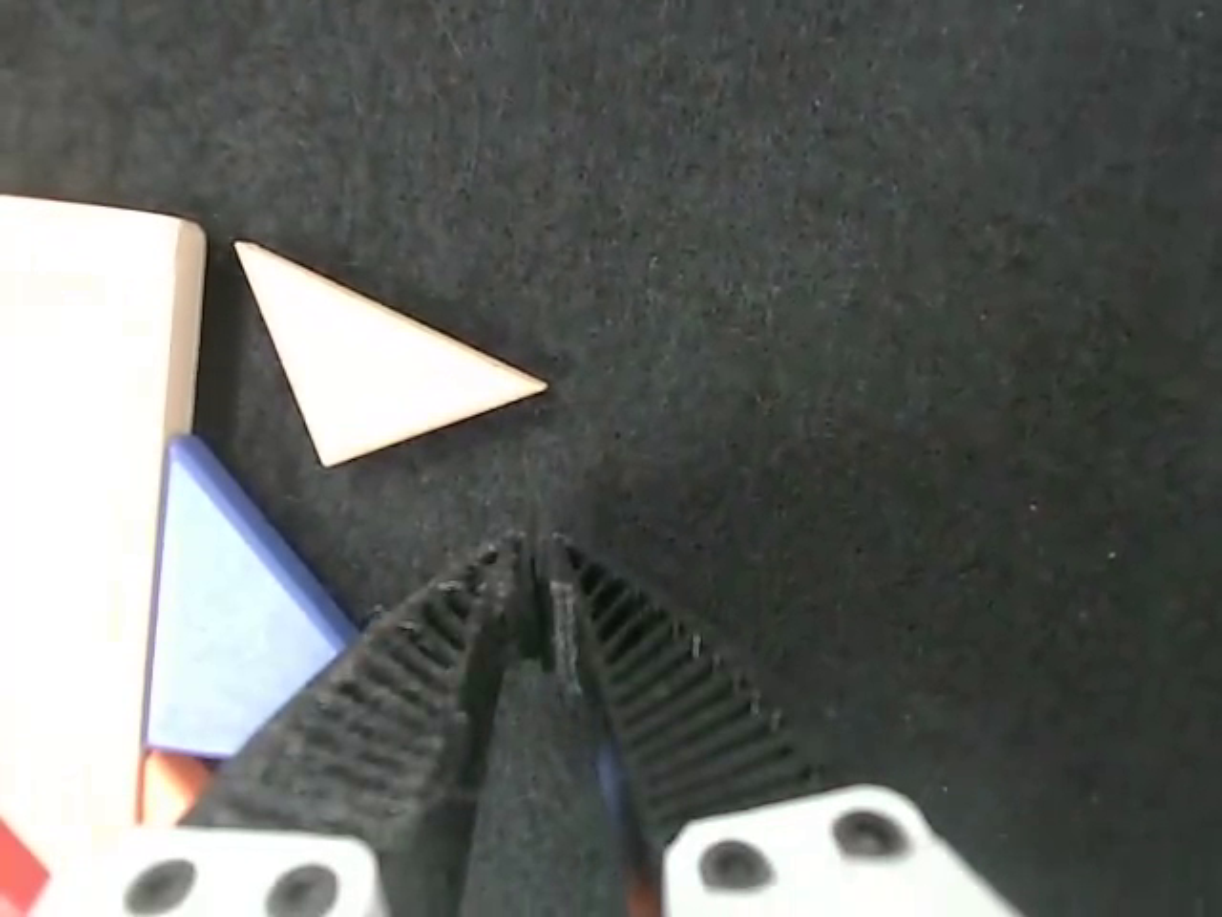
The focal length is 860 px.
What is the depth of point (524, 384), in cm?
13.1
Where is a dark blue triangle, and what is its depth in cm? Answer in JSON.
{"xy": [230, 614], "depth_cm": 13.2}
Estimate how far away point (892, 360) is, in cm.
13.5
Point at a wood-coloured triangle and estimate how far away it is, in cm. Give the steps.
Location: (361, 354)
Endpoints: (320, 463), (393, 310)
Apparent size = √((393 − 320)² + (463 − 310)²) = 170 px
Physical size ≈ 2.6 cm
Distance = focal length × physical size / apparent size = 860 × 2.6 / 170 = 13.2 cm
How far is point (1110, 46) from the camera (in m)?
0.131
